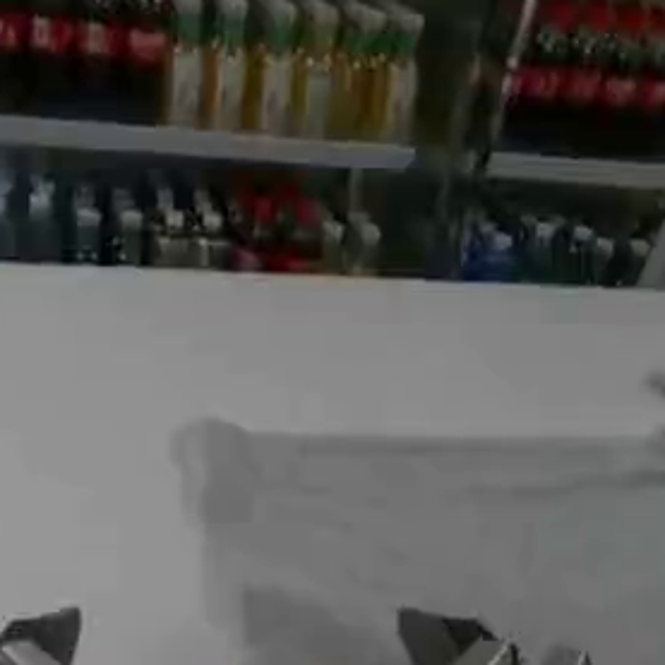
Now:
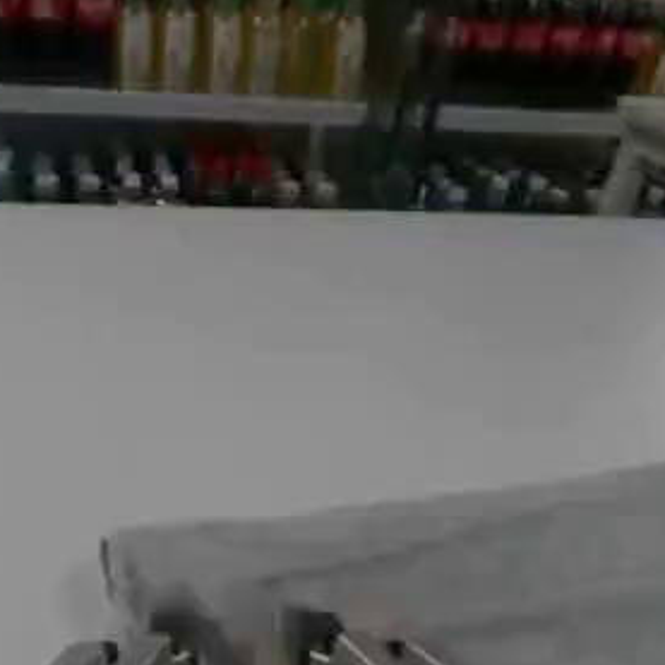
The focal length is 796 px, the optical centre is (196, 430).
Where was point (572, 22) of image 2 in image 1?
[626, 72]
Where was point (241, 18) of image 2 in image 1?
[293, 58]
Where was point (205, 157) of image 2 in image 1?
[248, 196]
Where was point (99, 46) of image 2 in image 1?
[148, 82]
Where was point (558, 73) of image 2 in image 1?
[610, 123]
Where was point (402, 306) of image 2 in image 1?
[516, 397]
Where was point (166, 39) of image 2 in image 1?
[218, 77]
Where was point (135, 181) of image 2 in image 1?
[177, 219]
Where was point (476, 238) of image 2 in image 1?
[574, 316]
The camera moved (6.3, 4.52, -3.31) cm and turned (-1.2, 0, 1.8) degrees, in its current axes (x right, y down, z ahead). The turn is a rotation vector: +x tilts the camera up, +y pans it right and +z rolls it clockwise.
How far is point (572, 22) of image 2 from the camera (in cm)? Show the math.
Match in image 1: (626, 72)
Lens distortion: small
Without the rotation = (626, 72) rotated by (1.2, 0, -1.8) degrees = (618, 38)
Shift in x = 618 - 572 = 46 px
Pixels from centre = 618 - 196 = 422 px
Depth = (focal length · move right - pixels from centre · move ahead) / shift = (796 · 6.3 - 422 · (-3.31)) / 46 = (5014.8 - (-1396.82)) / 46 = 6411.62 / 46 = 139.4 cm
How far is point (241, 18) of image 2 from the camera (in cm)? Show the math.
Match in image 1: (293, 58)
Lens distortion: small
Without the rotation = (293, 58) rotated by (1.2, 0, -1.8) degrees = (282, 35)
Shift in x = 282 - 241 = 41 px
Pixels from centre = 282 - 196 = 86 px
Depth = (focal length · move right - pixels from centre · move ahead) / shift = (796 · 6.3 - 86 · (-3.31)) / 41 = (5014.8 - (-284.66)) / 41 = 5299.46 / 41 = 129.3 cm
